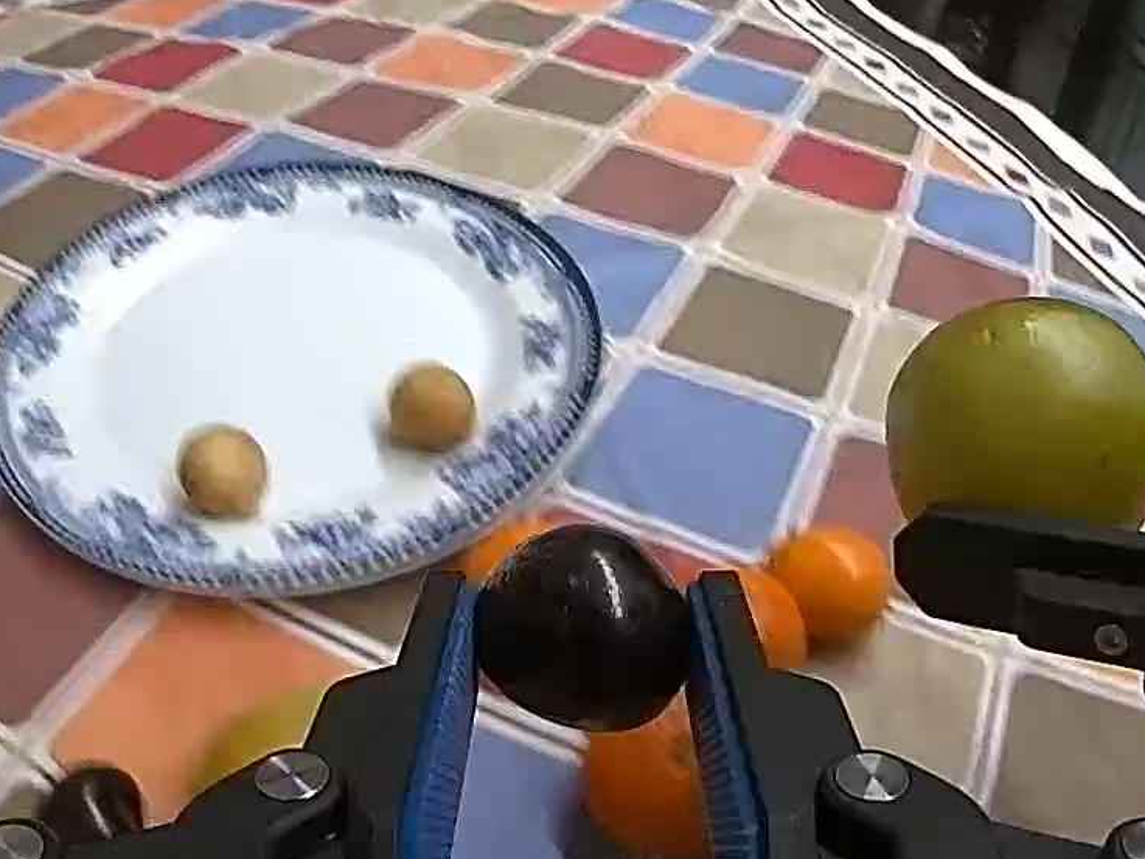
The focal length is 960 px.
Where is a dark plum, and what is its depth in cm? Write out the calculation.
Position in the image: (586, 629)
Endpoints: (503, 559), (665, 705)
Size in pixels = sqrt((665 - 503)^2 + (705 - 559)^2) = 218 px
Physical size: about 2.8 cm
Depth = focal length * physical size / size in pixels = 960 * 2.8 / 218 = 12.3 cm
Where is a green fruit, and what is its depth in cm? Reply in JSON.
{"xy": [1026, 404], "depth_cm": 13.2}
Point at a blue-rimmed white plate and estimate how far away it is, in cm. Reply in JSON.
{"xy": [266, 300], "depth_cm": 34.1}
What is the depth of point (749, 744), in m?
0.087
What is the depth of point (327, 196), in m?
0.385
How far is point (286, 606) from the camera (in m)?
0.247
